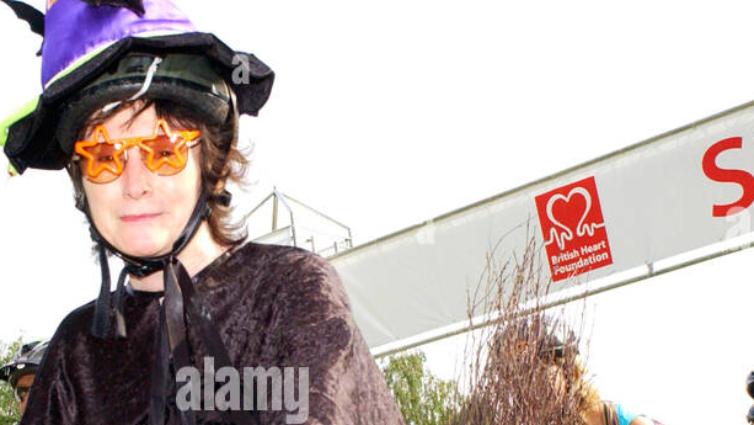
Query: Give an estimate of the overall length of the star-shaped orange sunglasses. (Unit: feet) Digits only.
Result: 0.4
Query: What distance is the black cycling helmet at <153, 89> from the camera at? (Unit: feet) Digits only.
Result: 6.0
